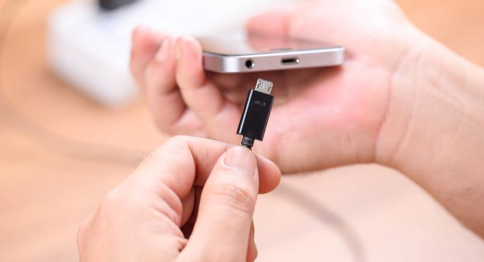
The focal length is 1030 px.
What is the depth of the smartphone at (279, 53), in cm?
53.3
